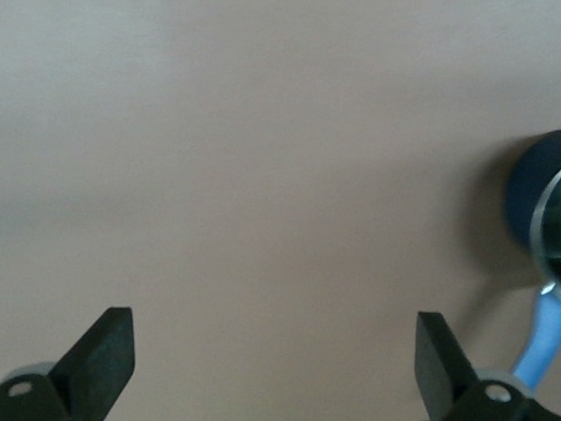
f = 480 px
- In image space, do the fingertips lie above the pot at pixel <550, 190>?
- No.
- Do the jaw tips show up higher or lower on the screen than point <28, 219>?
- In the 2D image, the jaw tips appear lower than point <28, 219>.
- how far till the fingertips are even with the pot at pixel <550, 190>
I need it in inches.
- 11.4 inches along the approach axis.
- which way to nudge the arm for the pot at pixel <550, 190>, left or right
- Should be right.
